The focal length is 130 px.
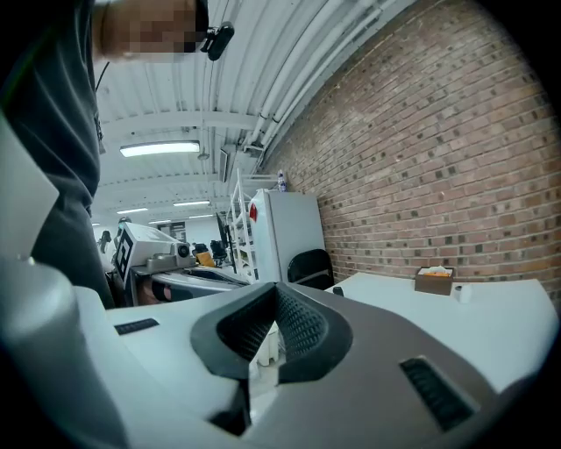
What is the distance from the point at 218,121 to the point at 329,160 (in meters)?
1.51

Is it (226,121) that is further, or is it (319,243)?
(226,121)

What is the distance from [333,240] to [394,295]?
28.03 inches

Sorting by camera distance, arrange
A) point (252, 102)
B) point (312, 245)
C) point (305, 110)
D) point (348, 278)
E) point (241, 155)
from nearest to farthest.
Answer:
1. point (348, 278)
2. point (312, 245)
3. point (305, 110)
4. point (252, 102)
5. point (241, 155)

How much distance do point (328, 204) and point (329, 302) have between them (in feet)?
4.07

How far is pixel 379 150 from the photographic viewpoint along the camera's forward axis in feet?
2.34

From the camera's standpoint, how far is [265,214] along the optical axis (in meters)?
1.02

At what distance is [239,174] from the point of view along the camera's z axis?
1.53 meters

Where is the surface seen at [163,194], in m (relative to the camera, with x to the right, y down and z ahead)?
(-3.750, -0.854, 3.464)

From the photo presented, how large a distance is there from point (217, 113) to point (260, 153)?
0.94m

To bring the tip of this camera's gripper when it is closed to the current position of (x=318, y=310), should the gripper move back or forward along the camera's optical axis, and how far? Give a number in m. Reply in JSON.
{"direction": "back", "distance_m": 0.039}

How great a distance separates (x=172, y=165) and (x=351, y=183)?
3.47m

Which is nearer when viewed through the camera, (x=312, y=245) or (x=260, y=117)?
(x=312, y=245)

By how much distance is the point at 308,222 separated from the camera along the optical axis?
115.7cm

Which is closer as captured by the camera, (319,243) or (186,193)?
(319,243)

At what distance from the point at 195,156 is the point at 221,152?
820 mm

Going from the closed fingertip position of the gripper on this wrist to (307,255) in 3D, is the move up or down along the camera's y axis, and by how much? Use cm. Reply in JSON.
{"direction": "down", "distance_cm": 23.0}

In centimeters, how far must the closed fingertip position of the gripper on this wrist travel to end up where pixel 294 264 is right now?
92.6

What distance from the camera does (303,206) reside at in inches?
45.72

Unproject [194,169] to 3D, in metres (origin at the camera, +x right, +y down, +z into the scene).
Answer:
(-2.075, -1.244, 2.808)

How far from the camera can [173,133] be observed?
5.122ft

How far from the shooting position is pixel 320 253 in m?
1.09

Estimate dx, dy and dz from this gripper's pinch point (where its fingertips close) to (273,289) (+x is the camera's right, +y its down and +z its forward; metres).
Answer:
(0.003, 0.003, -0.007)

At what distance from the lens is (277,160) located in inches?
80.17

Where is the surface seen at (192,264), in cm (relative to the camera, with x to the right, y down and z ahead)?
(-12.4, 6.3, 16.6)

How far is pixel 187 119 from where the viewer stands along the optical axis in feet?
4.16

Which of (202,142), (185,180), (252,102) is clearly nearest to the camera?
(252,102)
